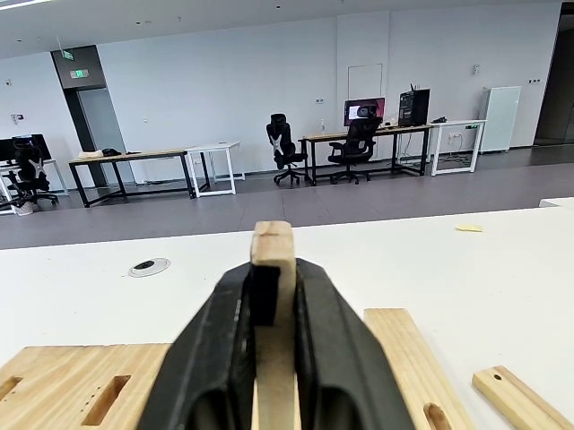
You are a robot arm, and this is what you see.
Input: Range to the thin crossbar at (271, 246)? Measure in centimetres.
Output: I'd say 7.6 centimetres.
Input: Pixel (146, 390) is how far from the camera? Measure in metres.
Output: 0.172 metres from the camera.
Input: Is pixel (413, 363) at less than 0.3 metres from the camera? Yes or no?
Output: yes
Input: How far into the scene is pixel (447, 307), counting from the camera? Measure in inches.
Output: Its depth is about 10.0 inches.
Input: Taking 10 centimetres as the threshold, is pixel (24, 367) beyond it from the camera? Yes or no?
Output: yes
